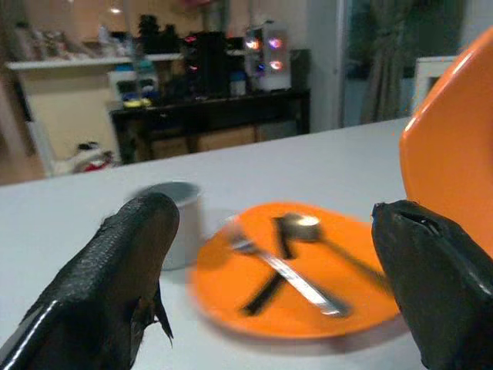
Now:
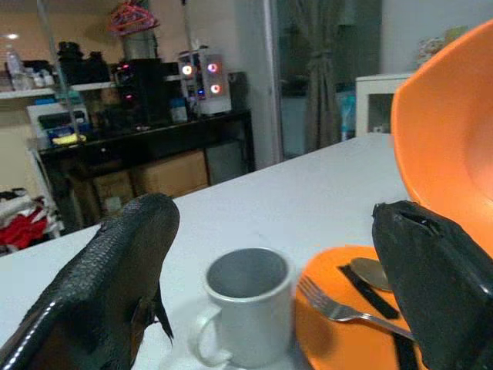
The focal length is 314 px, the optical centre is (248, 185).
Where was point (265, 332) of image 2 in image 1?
[173, 247]
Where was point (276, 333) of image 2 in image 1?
[183, 250]
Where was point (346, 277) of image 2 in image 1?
[281, 229]
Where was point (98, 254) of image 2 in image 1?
on the gripper
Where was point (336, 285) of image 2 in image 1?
[267, 233]
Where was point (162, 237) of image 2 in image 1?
on the gripper
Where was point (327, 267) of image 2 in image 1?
[269, 219]
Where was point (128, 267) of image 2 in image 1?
on the gripper
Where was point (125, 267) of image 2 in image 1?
on the gripper
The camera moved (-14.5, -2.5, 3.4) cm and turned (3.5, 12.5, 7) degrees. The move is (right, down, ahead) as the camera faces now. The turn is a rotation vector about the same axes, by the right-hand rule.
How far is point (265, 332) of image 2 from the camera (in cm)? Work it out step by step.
In image 1: (173, 247)
Lens distortion: small
Without the rotation = (173, 247) rotated by (-3.5, -12.5, -7) degrees = (104, 287)
Shift in x = 104 - 265 = -161 px
Pixels from centre = 104 - 248 = -144 px
Depth = (focal length * move right - pixels from centre * move ahead) / shift = (314 * (-14.5) - (-144) * 3.4) / (-161) = (-4553 - (-489.6)) / (-161) = -4063.4 / (-161) = 25.2 cm
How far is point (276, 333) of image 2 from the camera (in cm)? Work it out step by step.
In image 1: (183, 250)
Lens distortion: small
Without the rotation = (183, 250) rotated by (-3.5, -12.5, -7) degrees = (116, 288)
Shift in x = 116 - 276 = -160 px
Pixels from centre = 116 - 248 = -132 px
Depth = (focal length * move right - pixels from centre * move ahead) / shift = (314 * (-14.5) - (-132) * 3.4) / (-160) = (-4553 - (-448.8)) / (-160) = -4104.2 / (-160) = 25.7 cm
